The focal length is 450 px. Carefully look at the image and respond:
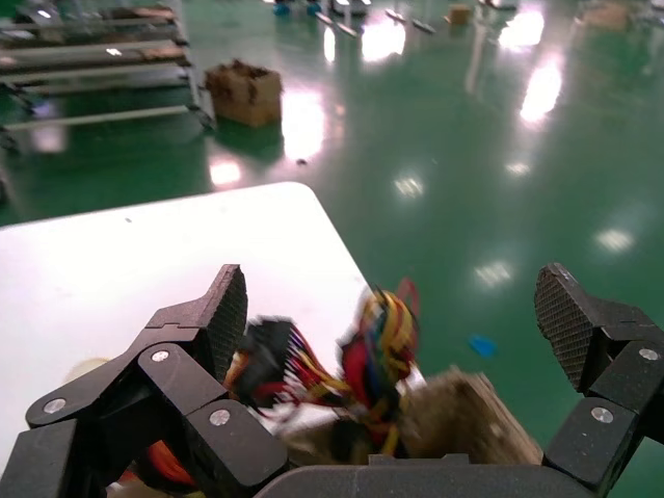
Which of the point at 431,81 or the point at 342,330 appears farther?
the point at 431,81

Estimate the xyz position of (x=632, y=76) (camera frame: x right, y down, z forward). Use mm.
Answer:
(2515, -1447, 3632)

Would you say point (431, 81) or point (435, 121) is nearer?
point (435, 121)

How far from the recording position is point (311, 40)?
4.379 meters

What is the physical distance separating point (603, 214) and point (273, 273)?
1885mm

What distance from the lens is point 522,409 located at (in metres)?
1.249

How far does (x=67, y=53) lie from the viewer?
8.210 ft

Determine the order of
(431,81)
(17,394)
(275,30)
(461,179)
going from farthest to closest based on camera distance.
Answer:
(275,30)
(431,81)
(461,179)
(17,394)

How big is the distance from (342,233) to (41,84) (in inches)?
102.28

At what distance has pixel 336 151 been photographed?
8.239ft

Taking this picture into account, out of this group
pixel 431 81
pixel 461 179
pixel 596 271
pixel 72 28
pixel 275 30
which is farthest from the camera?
pixel 275 30

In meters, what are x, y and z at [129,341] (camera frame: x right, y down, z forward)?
(-0.270, 0.124, 0.620)

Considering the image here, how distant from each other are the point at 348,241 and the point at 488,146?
4.056 ft

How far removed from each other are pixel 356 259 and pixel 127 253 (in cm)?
110.9

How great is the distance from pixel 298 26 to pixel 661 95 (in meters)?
3.415

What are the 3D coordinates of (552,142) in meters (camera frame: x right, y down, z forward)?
(1.313, -0.632, 2.622)

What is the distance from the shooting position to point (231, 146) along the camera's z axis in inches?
101.10

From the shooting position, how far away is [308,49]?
4.120 metres

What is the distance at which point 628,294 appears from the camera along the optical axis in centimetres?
160.4

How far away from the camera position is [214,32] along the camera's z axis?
456.6 cm

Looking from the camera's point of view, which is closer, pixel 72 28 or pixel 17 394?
pixel 17 394

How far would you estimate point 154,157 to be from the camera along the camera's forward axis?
2.460m

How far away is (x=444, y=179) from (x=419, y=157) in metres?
0.247
